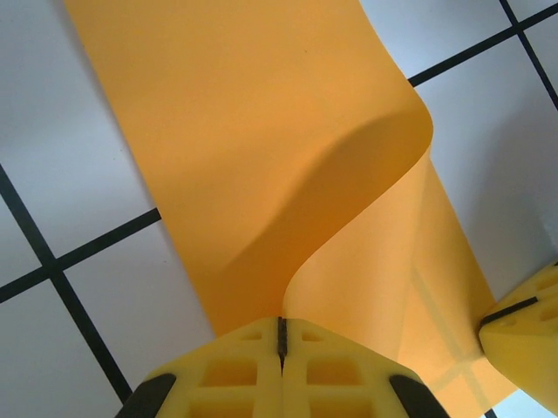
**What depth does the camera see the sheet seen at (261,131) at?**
About 117 mm

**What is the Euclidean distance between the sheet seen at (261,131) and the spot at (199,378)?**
About 79 mm

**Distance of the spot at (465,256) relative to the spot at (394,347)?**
About 45 mm

